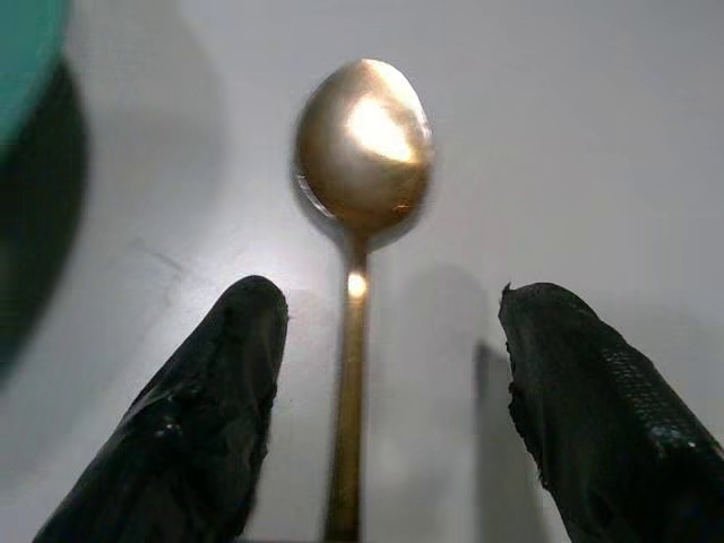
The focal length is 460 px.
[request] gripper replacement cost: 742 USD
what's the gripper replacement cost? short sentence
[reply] The gripper replacement cost is 742 USD.
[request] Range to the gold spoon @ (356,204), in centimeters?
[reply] 11.8 centimetres
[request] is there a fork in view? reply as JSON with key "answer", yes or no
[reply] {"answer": "no"}
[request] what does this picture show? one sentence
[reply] A gold-colored spoon lies on a whitish surface between two black gripper fingertips, with the edge of a green object at the top left.
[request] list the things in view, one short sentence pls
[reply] A gold spoon, two black gripper fingers and part of a green object on a pale surface.
